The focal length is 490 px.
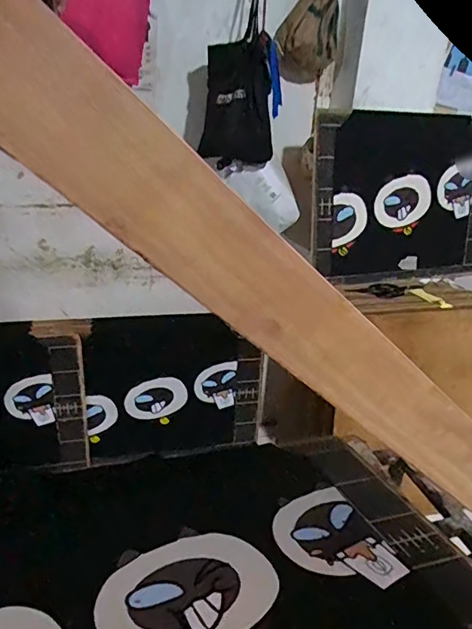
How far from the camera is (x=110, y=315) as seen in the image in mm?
1908

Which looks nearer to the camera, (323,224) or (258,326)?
(258,326)

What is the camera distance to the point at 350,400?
0.228 m

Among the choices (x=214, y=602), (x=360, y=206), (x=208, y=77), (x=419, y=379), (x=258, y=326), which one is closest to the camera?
(x=258, y=326)

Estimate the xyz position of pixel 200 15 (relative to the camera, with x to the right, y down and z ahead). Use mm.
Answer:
(-112, -958, 1548)

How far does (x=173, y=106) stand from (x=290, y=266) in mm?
1675

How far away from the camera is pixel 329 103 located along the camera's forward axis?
1753 mm

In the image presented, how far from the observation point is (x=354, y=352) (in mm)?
215

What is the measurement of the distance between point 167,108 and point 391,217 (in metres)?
0.890

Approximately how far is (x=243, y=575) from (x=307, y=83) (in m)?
1.501

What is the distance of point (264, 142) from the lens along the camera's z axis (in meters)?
1.620

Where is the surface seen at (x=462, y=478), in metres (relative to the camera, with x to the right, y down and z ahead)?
(0.128, 0.093, 0.275)

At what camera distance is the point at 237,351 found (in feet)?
6.522

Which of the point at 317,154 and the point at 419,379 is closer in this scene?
the point at 419,379

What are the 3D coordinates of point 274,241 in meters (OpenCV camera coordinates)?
(0.015, -0.028, 0.184)

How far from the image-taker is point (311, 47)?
1.641 meters

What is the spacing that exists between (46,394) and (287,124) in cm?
132.9

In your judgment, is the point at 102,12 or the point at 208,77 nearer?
the point at 102,12

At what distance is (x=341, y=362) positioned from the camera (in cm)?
21.6

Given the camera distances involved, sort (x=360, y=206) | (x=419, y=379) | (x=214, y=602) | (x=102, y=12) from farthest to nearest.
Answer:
(x=360, y=206), (x=102, y=12), (x=214, y=602), (x=419, y=379)

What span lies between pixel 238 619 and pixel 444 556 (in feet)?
1.148

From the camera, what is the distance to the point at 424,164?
1.765 meters

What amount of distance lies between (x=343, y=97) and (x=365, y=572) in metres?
1.584
